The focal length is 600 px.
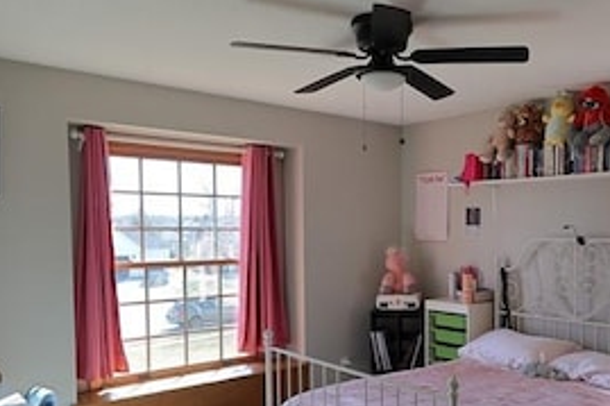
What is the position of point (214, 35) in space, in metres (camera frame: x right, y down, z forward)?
(-0.38, -0.77, 3.05)

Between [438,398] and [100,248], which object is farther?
[100,248]

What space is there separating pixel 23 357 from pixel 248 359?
154cm

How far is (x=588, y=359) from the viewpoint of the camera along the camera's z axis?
319cm

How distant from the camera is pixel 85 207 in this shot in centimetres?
409

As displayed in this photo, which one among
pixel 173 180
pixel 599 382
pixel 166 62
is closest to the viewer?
pixel 599 382

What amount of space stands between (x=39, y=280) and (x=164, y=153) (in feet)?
3.87

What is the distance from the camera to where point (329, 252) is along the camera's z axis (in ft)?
15.8

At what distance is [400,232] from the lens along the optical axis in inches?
204

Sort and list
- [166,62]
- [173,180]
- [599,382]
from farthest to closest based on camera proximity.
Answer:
[173,180] → [166,62] → [599,382]

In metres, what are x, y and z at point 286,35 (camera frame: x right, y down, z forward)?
(-0.05, -0.77, 2.95)

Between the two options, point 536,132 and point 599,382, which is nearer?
point 599,382

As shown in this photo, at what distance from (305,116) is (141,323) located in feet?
6.23

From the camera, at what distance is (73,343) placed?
3.87 m

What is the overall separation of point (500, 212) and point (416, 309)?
3.42 feet

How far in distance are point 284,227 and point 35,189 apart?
1.75 meters

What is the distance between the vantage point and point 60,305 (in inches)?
152

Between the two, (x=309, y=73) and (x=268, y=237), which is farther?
(x=268, y=237)

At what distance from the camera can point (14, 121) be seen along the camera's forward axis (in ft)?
12.4

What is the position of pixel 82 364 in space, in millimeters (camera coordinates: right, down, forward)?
(-1330, 1031, 4029)

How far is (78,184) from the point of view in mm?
4119

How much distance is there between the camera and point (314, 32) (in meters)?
2.90

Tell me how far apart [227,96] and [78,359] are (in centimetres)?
195
